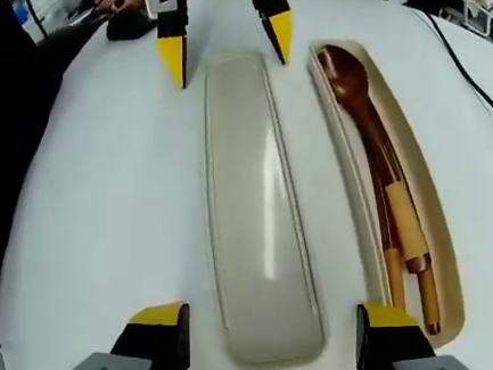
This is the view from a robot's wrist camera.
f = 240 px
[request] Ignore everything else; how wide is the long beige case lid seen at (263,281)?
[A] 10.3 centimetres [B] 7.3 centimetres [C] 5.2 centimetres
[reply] [C] 5.2 centimetres
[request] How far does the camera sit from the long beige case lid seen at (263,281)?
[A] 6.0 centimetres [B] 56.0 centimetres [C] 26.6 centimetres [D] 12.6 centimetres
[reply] [D] 12.6 centimetres
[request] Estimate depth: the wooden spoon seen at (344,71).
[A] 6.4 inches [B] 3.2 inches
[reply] [A] 6.4 inches
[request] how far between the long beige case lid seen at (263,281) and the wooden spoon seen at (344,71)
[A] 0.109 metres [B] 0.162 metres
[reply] [B] 0.162 metres
